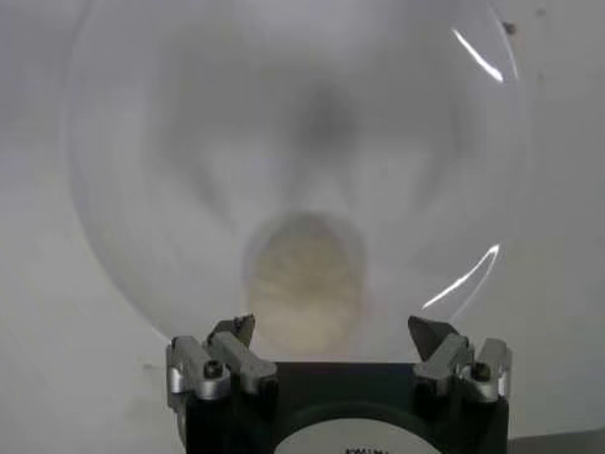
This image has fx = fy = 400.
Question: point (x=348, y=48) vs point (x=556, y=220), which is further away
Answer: Point (x=556, y=220).

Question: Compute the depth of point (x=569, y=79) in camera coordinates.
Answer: ~31.2 cm.

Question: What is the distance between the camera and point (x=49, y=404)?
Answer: ~28.4 cm.

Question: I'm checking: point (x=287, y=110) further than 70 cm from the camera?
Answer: No.

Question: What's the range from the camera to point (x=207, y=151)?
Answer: ~27.6 cm.

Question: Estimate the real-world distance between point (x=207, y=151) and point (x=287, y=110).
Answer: ~6.2 cm.

